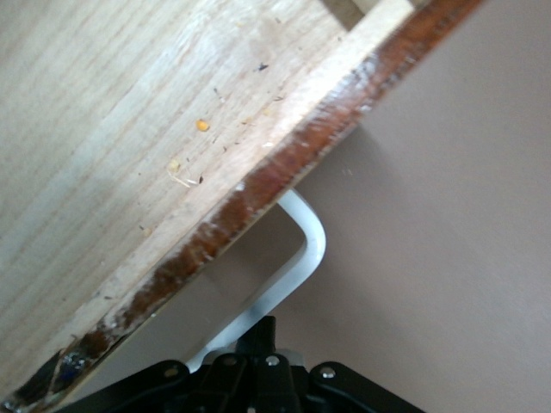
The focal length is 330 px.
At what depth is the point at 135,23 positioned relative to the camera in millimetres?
150

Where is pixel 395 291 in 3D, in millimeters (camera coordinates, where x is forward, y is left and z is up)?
(276, -97, -67)

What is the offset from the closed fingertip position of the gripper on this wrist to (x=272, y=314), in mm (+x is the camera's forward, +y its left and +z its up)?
(123, -5, -28)

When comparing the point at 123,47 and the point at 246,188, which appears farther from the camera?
the point at 123,47

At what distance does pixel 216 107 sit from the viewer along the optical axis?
0.15 metres

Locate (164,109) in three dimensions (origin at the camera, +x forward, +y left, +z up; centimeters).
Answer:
(15.5, 5.3, 4.7)

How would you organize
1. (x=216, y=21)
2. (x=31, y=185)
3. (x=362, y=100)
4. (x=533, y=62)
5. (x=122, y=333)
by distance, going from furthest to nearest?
1. (x=533, y=62)
2. (x=31, y=185)
3. (x=216, y=21)
4. (x=122, y=333)
5. (x=362, y=100)

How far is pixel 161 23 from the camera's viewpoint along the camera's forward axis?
0.15 meters

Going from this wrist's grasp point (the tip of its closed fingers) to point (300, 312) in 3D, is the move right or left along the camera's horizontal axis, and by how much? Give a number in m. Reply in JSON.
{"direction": "right", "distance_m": 0.029}

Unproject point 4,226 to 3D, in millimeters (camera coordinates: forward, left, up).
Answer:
(171, 141, -9)

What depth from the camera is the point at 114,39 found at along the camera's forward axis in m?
0.15

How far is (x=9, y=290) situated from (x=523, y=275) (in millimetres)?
352

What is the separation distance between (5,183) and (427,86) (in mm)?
276

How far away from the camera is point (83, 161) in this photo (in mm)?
162

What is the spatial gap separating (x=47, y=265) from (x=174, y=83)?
11.5cm

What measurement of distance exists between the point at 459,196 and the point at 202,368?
231 millimetres

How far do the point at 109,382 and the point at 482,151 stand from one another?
37.8cm

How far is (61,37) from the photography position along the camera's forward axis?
155mm

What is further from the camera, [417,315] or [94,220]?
[417,315]

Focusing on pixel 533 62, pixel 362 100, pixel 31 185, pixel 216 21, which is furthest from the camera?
pixel 533 62

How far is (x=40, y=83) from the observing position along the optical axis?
15.9 cm

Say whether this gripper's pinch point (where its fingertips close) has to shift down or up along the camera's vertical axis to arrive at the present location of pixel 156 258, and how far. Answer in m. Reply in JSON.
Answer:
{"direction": "up", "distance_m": 0.045}

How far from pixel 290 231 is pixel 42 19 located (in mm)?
200

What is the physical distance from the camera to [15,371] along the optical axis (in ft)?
0.59

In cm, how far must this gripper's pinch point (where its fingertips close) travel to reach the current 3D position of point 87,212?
10.5

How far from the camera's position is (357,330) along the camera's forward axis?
0.28 meters

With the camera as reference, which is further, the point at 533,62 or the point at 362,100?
the point at 533,62
